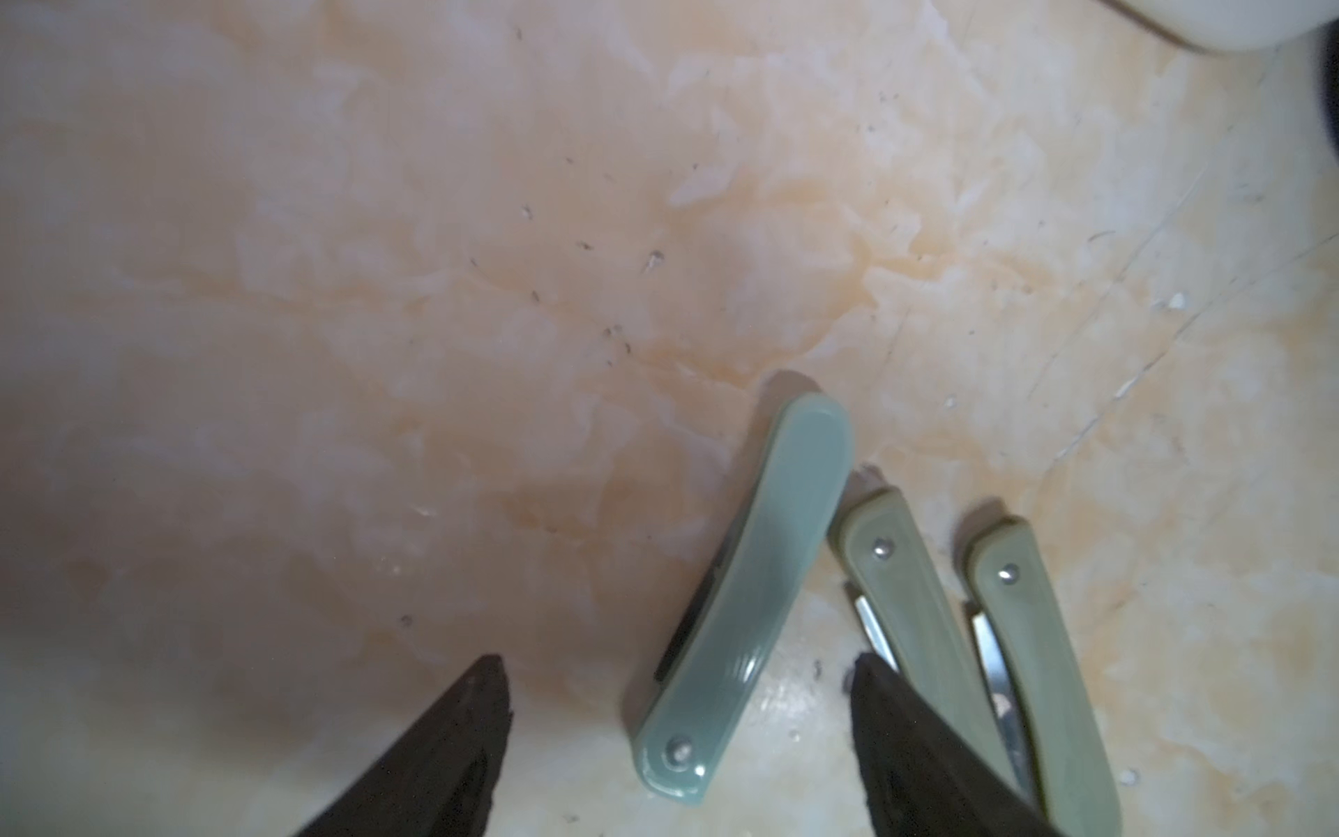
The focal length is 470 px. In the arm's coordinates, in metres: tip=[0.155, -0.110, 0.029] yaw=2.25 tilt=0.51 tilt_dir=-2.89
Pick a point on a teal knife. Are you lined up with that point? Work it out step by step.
Teal knife: pixel (745, 594)
Spot straight below the gripper: (654, 624)
Offset right in the image ≈ 0.021 m
Offset up in the image ≈ 0.009 m
Image right, in the arm's axes = (cos(yaw), sin(yaw)) = (cos(2.25), sin(2.25)) = (-0.628, 0.778)
Image up, in the arm's axes = (-sin(yaw), cos(yaw)) = (-0.778, -0.628)
Move = offset right × image right + offset up × image up = 0.021 × (-0.628, 0.778) + 0.009 × (-0.778, -0.628) = (-0.020, 0.011) m
New position = tip + move = (0.155, -0.110) + (-0.020, 0.011) = (0.135, -0.099) m
Distance to move = √((-0.020)² + 0.011²) = 0.023 m
Lined up (within 0.02 m)? 0.023 ≥ 0.02, so no
